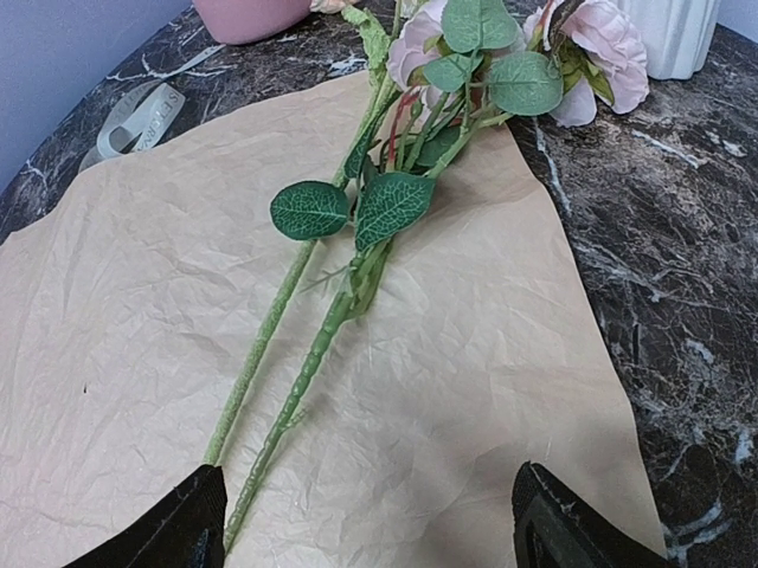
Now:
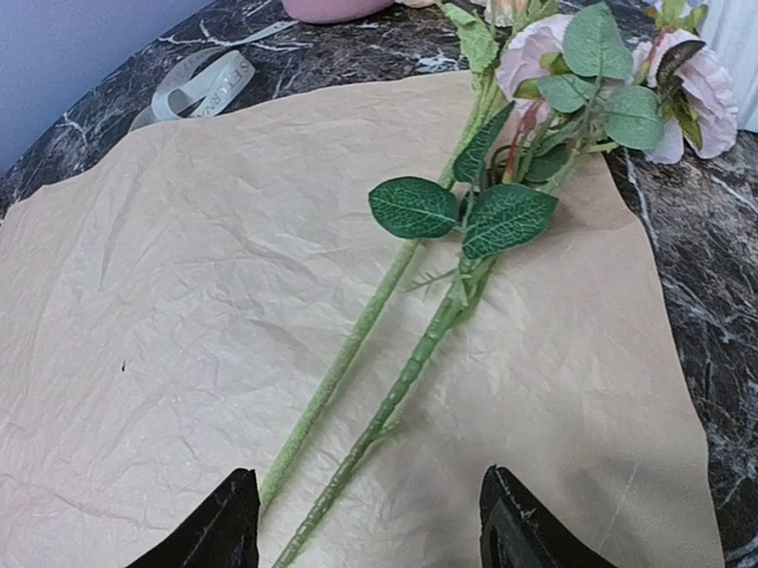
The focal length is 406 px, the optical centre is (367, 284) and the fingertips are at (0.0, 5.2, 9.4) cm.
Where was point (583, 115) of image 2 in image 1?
[466, 91]
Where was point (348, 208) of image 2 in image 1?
[262, 219]
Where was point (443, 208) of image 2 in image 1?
[334, 206]
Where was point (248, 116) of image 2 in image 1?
[178, 144]
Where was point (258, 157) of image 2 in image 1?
[187, 182]
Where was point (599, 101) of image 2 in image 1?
[483, 74]
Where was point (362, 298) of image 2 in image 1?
[272, 301]
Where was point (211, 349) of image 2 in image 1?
[152, 364]
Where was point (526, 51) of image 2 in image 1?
[409, 39]
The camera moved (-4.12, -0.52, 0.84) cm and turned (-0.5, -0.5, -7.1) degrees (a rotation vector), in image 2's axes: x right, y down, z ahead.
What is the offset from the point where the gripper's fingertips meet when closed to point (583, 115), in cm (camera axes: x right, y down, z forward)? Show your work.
Match in image 1: (466, 91)
Lens distortion: too large to triangulate
Depth ≈ 15.7 cm
Right of the camera ≈ 9.9 cm
Down from the camera ≈ -7.8 cm
From the fingertips = (right, down, depth) − fingertips = (9.9, -7.8, 15.7) − (0.0, 5.2, 9.4) = (9.9, -13.0, 6.3) cm
Between the fingers? no
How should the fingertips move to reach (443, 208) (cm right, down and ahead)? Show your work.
Match in image 1: (334, 206)
Lens distortion: small
With the camera's turn undone = (334, 206) rotated by (0.5, 0.5, 7.1) degrees = (348, 199)
Disparity in x = 348 − 443 = -95 px
Pixels from centre = 348 − 367 = -19 px
Depth = (focal length × move right − pixels from centre × move ahead) / disparity = (406 × (-4.12) − (-19) × 0.84) / (-95) = (-1672.72 − (-15.96)) / (-95) = -1656.76 / (-95) = 17.4 cm
Right of the camera = (x − centre x) × depth / focal length = (443 − 367) × 17.4 / 406 = 3.3 cm
Down from the camera = (y − centre y) × depth / focal length = (208 − 284) × 17.4 / 406 = -3.3 cm
From the fingertips = (right, down, depth) − fingertips = (3.3, -3.3, 17.4) − (0.0, 5.2, 9.4) = (3.3, -8.5, 8.0) cm
Between the fingers? no
